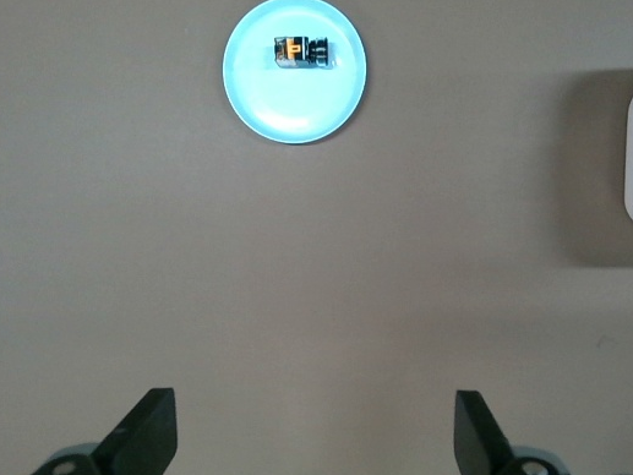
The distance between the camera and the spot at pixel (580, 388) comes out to 0.633 meters.
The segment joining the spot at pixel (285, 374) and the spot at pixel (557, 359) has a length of 0.379 meters.
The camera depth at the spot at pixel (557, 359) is 0.632 meters.
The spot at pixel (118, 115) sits 0.660 meters from the camera.
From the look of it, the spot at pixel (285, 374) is 0.675 meters from the camera.
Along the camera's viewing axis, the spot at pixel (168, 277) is 0.677 meters out.
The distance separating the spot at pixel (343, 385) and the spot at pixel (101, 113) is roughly 0.502 meters.
